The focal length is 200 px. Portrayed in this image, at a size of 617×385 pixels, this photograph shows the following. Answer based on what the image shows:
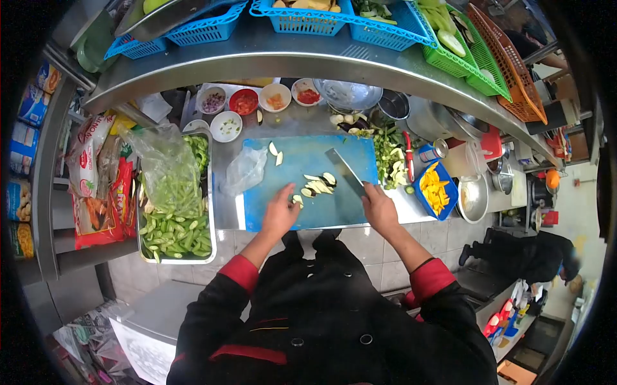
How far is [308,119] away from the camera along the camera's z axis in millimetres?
661

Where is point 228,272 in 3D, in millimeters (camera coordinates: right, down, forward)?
(-187, 179, 397)

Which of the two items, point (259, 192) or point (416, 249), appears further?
point (259, 192)

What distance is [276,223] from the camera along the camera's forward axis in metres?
0.49

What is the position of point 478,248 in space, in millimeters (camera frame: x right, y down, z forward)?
(1889, 619, 1570)

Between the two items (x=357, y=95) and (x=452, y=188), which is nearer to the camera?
(x=357, y=95)

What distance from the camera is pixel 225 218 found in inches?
23.54

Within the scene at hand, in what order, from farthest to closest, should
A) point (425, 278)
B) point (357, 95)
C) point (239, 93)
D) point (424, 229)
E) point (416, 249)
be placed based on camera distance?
point (424, 229) → point (239, 93) → point (357, 95) → point (416, 249) → point (425, 278)

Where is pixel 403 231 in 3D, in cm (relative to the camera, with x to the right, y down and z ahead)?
(22.1, 9.2, 43.5)

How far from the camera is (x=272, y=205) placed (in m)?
0.50

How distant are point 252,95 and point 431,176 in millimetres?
736

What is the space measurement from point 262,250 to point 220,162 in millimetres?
337

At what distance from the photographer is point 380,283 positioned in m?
1.56

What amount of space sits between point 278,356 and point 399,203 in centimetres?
65.8

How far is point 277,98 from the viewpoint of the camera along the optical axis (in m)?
0.63

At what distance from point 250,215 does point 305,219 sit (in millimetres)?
173

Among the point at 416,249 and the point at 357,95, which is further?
the point at 357,95

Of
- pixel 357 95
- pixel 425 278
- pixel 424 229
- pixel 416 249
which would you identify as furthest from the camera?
pixel 424 229

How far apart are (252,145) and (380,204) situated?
0.43 meters

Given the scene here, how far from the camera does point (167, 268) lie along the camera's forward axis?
52.75 inches

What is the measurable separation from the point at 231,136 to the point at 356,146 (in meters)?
0.42

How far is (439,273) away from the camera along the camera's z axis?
0.34 metres

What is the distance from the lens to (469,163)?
1.697ft
